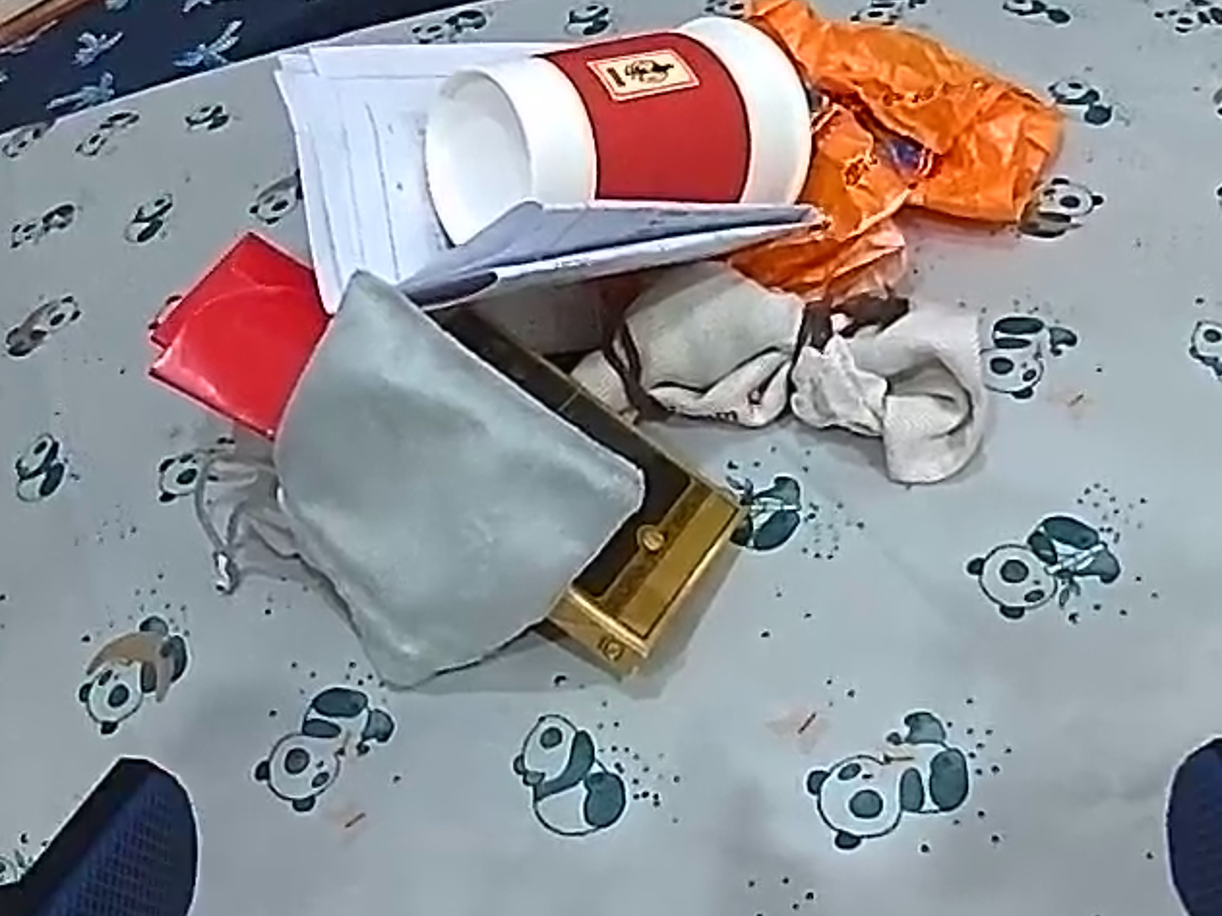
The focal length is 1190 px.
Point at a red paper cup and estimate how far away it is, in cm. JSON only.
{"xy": [705, 107], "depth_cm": 30.2}
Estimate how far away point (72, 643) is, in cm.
31.1
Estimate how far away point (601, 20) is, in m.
0.530
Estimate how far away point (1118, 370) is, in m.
0.323
